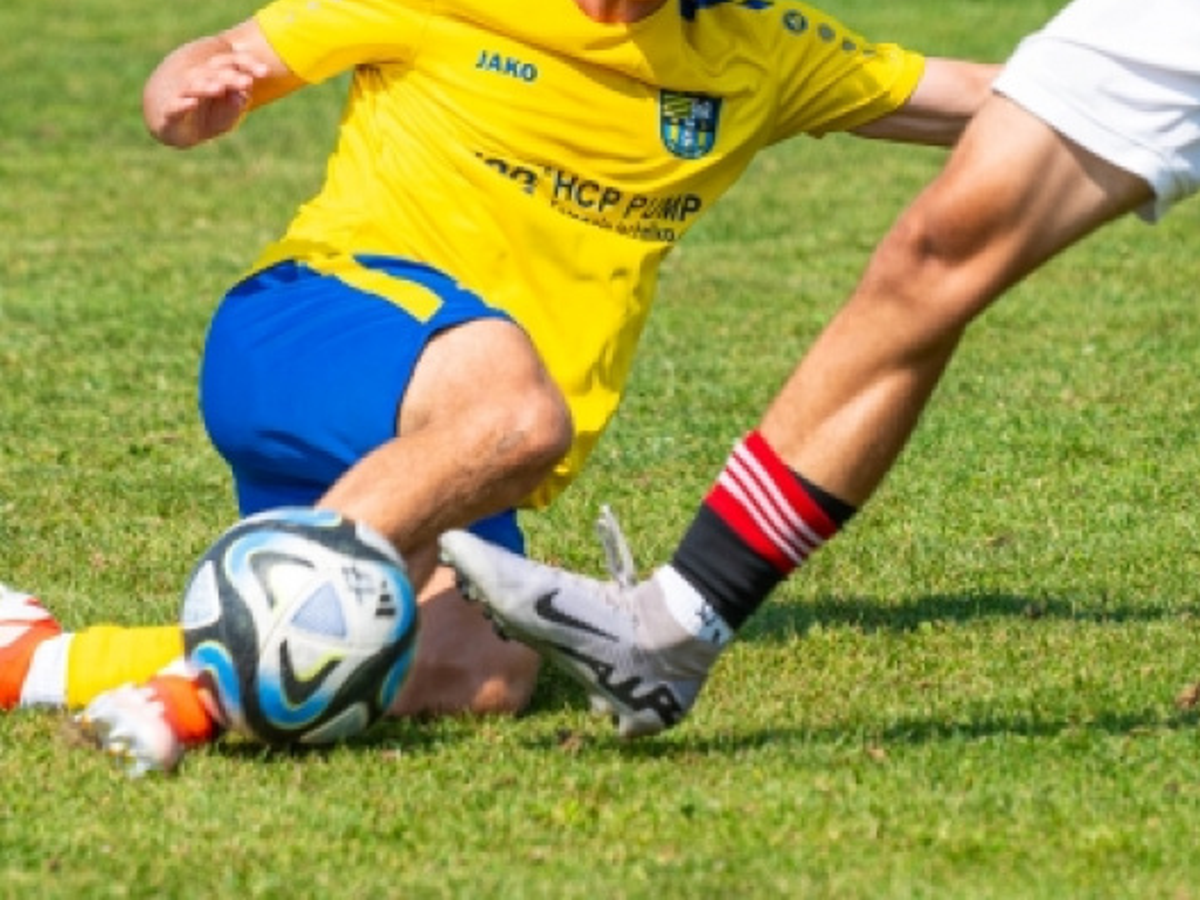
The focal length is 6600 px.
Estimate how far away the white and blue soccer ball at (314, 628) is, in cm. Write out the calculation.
Edge pixels: (299, 507), (299, 748)
Actual size ≈ 29.0 cm
Size in the image = 748 − 507 = 241 px
Distance from the camera = focal length × actual size / size in the image = 6600 × 29.0 / 241 = 794.2 cm
